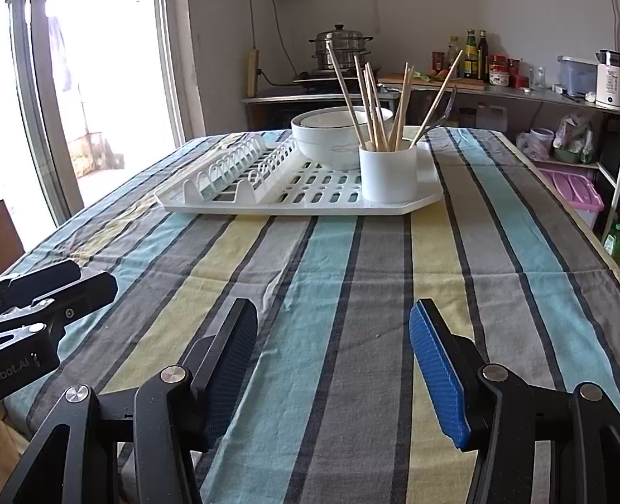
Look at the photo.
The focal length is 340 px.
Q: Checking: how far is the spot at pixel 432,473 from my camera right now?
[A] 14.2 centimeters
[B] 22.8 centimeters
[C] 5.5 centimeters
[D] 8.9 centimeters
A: A
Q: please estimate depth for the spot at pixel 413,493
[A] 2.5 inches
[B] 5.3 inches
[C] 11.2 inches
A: B
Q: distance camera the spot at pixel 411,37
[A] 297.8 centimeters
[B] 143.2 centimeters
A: B
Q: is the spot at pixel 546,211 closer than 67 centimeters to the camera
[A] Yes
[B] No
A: A
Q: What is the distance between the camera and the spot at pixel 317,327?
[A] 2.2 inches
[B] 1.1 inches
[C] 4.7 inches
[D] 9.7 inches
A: D
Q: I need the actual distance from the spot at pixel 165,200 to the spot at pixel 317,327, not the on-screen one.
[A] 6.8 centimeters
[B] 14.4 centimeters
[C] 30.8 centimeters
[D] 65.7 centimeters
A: C
